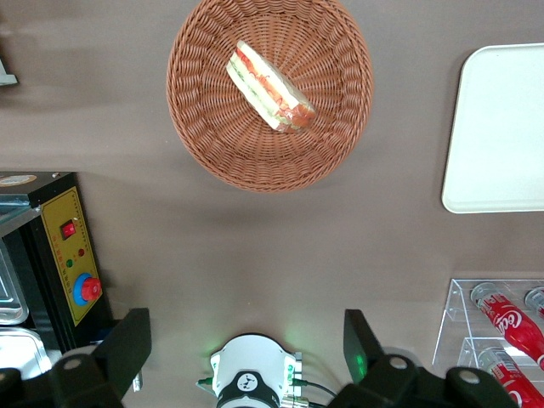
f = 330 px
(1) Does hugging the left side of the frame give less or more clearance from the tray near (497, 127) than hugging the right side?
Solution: more
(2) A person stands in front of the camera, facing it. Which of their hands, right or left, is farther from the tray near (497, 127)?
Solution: right
